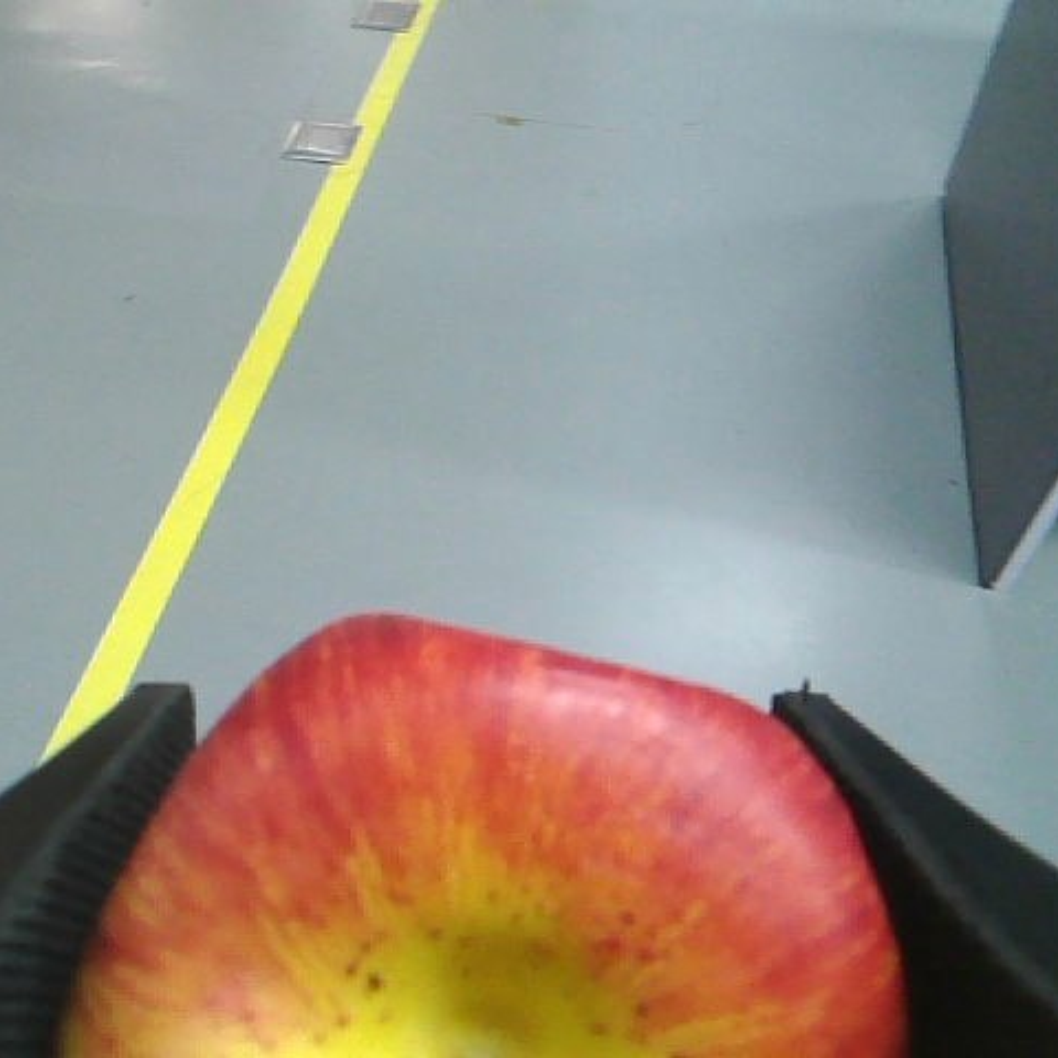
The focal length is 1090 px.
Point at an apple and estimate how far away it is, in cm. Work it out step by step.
Location: (448, 843)
Edges: (144, 836), (856, 836)
Size in pixels = 856 − 144 = 712 px
True size ≈ 6.4 cm
Distance = focal length × true size ÷ size in pixels = 1090 × 6.4 ÷ 712 = 9.8 cm
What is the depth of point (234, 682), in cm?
127.0
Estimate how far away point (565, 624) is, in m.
1.307
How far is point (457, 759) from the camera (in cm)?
9.5
